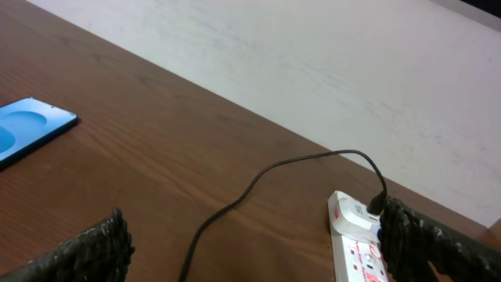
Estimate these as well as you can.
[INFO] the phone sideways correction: left by 26.7 cm
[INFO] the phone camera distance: 31.3 cm
